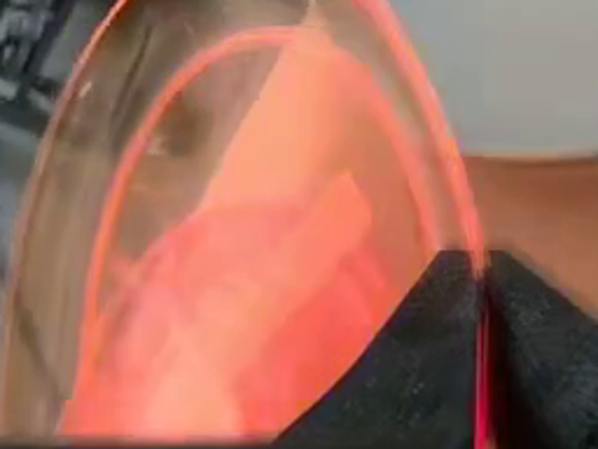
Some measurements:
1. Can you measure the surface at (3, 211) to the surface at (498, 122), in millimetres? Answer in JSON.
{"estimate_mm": 3015}
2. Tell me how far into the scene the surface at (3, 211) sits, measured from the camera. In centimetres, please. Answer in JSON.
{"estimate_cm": 298.8}
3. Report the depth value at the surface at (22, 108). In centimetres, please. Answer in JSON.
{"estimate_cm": 255.4}
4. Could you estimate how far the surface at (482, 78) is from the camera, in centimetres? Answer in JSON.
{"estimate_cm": 20.1}
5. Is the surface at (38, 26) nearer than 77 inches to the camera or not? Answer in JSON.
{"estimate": false}
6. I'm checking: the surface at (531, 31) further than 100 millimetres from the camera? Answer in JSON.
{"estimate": true}
